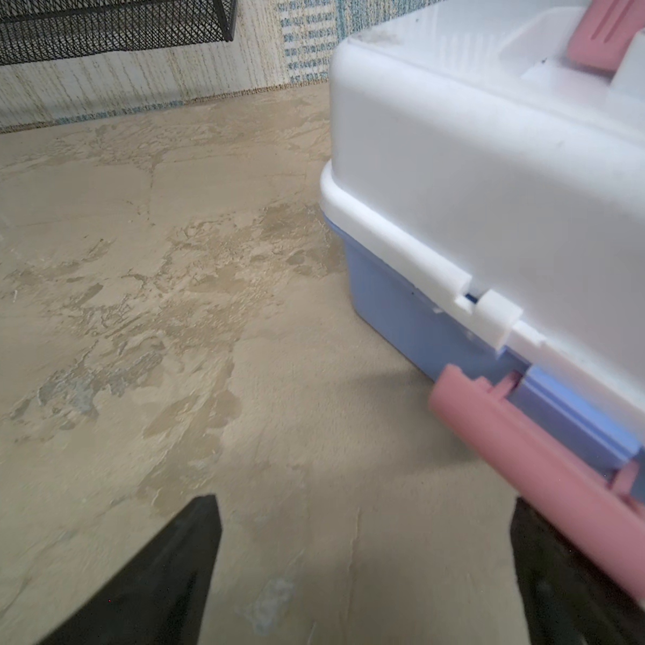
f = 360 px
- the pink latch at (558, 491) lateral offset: Right: 1.4 in
